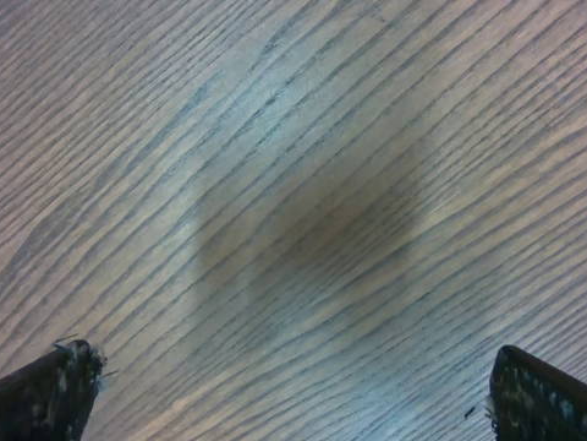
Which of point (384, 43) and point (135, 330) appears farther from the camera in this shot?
point (135, 330)

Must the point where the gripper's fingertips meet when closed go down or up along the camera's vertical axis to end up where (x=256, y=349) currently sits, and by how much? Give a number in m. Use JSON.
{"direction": "down", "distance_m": 0.034}

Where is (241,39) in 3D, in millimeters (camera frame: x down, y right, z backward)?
(-86, -25, -189)

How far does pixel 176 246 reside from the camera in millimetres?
205

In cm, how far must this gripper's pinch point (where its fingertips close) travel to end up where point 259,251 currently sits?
11.2

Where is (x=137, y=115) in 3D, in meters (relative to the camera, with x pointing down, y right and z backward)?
(-0.052, -0.077, -0.197)

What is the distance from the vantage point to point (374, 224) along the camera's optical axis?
0.20 m

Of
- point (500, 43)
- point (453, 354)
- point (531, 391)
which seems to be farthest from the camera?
point (453, 354)

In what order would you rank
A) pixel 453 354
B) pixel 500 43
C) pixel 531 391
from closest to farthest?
pixel 531 391 → pixel 500 43 → pixel 453 354

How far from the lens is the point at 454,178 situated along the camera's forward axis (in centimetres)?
19.4

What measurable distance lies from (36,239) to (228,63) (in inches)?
5.30

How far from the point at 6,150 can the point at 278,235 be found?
144mm

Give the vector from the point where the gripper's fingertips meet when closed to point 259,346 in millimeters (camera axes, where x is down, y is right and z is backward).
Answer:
(32, -19, -116)

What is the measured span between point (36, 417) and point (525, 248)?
0.679 feet

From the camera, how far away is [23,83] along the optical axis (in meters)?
0.20

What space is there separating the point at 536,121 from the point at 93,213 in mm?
225

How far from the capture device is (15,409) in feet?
0.22

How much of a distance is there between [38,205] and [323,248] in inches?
5.83

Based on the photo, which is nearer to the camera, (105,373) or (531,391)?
(531,391)

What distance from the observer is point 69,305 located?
0.21 m

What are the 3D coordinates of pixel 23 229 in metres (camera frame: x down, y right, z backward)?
(0.005, -0.140, -0.207)

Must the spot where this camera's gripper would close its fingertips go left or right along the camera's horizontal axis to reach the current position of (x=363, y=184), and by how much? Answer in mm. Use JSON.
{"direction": "right", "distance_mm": 33}

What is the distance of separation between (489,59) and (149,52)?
0.16m

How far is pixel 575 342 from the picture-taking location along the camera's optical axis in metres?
0.20

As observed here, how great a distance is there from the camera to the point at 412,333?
0.21 metres

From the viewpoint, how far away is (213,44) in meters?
0.19
